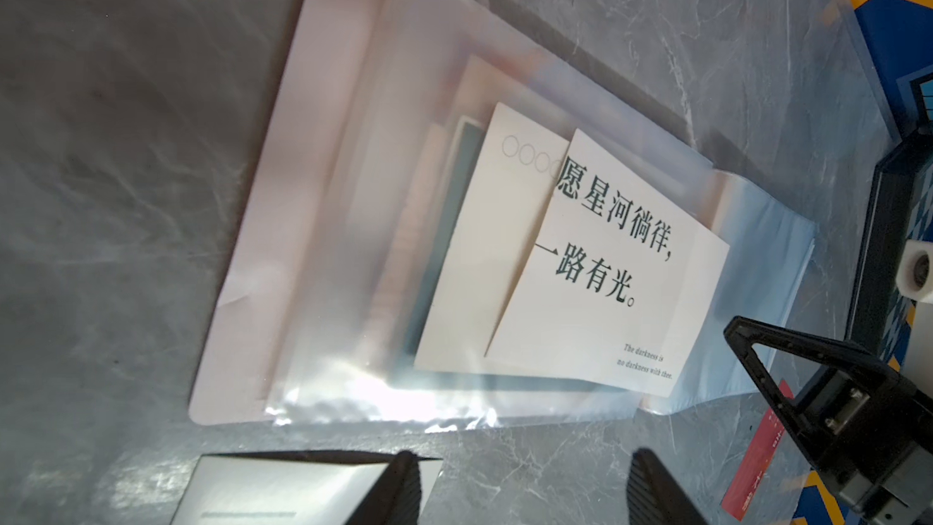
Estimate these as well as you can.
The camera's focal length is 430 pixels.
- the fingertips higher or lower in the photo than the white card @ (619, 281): lower
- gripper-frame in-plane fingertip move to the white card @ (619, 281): 4.4 cm to the right / 2.6 cm down
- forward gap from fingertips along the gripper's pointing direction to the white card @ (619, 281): 11.2 cm
